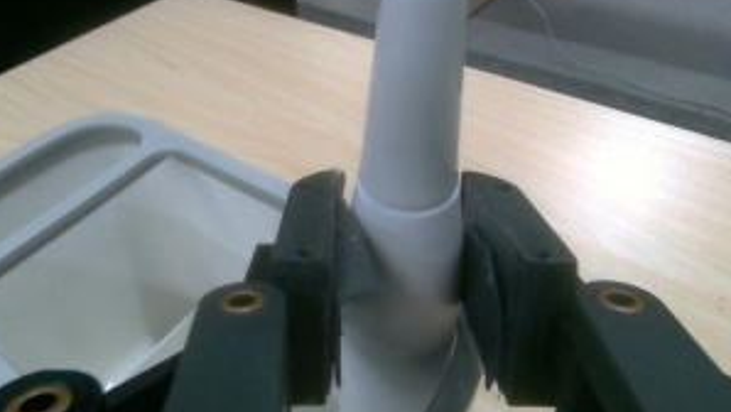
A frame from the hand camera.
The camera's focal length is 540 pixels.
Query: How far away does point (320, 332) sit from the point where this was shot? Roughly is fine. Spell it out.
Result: seven centimetres
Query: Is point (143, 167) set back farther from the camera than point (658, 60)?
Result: no
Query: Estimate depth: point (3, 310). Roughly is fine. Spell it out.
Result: thirteen centimetres
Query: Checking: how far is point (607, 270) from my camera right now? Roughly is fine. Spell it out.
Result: twenty-six centimetres
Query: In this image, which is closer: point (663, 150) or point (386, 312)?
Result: point (386, 312)
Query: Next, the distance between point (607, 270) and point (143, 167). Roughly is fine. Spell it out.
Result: twenty-one centimetres
